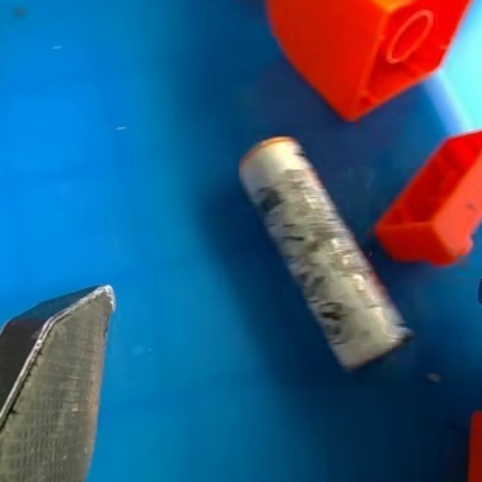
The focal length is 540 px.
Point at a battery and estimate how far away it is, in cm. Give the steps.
Pixel: (321, 253)
Endpoints: (255, 145), (380, 357)
Size in pixels = sqrt((380 - 255)^2 + (357 - 145)^2) = 246 px
Actual size: about 5.1 cm
Depth = focal length * actual size / size in pixels = 540 * 5.1 / 246 = 11.2 cm
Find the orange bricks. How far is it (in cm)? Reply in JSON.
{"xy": [447, 195], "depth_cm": 10.8}
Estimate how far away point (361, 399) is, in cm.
10.8
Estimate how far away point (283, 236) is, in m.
0.11
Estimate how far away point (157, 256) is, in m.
0.12
